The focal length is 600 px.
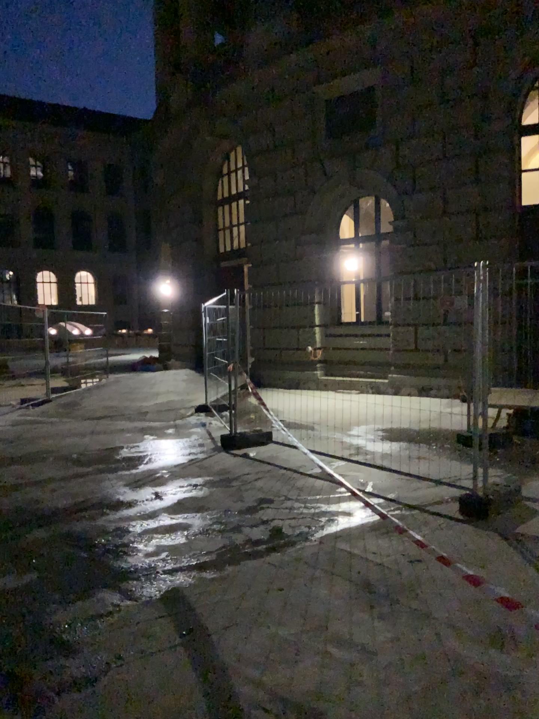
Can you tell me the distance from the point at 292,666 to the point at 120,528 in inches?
83.9

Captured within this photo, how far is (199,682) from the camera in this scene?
2469 millimetres

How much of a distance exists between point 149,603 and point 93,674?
65 cm

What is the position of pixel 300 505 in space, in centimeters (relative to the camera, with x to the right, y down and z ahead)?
(26, 125, 486)

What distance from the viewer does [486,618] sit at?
2953mm

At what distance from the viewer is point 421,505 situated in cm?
475

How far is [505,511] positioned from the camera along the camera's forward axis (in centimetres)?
452

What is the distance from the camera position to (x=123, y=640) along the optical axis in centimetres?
279

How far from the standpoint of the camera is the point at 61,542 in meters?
4.08

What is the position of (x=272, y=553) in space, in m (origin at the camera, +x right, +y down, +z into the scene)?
(0.03, 1.31, 3.87)

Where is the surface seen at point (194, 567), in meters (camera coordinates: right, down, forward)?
(-0.45, 1.31, 3.64)

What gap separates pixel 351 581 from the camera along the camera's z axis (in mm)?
3428

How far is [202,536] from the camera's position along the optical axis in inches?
165

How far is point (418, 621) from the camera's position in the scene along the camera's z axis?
116 inches
